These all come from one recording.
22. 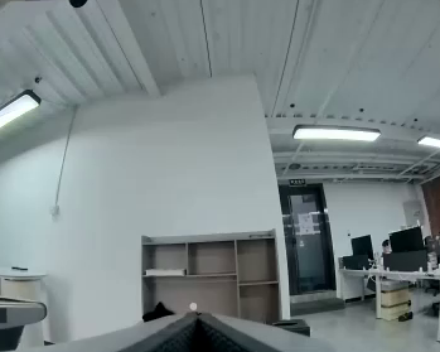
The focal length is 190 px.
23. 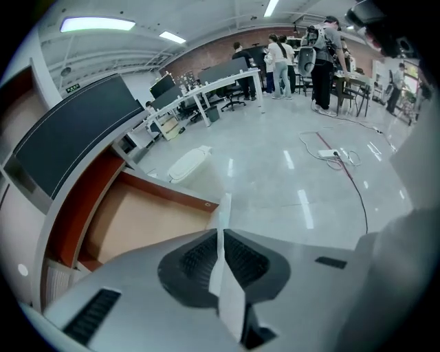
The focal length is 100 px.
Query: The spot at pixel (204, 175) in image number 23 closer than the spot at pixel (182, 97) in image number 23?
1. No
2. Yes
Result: 2
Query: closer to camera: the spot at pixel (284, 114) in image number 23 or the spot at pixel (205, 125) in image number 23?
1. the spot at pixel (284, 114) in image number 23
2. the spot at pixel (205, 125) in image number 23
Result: 1
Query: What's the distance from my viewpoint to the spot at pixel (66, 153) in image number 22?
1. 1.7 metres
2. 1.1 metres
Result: 1
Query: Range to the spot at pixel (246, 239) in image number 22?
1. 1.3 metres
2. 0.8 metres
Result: 1
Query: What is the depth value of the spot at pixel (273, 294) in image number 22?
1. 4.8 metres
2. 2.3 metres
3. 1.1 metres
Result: 3
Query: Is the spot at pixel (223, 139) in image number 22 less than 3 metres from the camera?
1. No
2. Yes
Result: 2
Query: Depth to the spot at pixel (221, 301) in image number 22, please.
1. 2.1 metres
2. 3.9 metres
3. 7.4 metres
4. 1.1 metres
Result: 4
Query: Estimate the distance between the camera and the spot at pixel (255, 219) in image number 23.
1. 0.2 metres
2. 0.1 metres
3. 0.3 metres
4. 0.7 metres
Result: 4
